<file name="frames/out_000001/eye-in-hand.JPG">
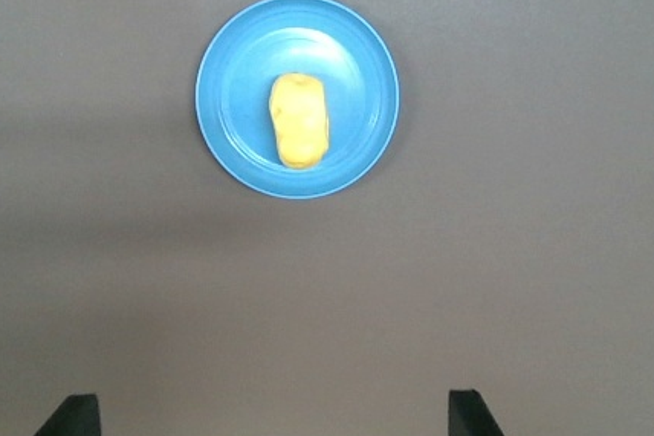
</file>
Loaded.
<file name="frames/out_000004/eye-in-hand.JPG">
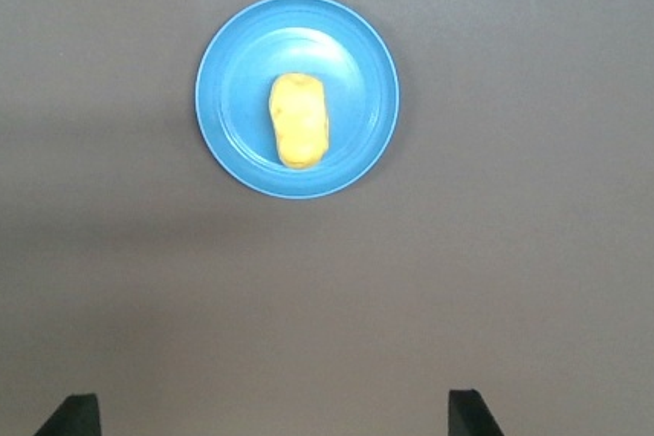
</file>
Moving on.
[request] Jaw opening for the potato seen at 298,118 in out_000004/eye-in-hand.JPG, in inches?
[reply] About 2.0 inches.
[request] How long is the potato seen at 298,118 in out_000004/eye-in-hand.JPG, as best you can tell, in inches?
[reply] Around 3.4 inches, longest side.
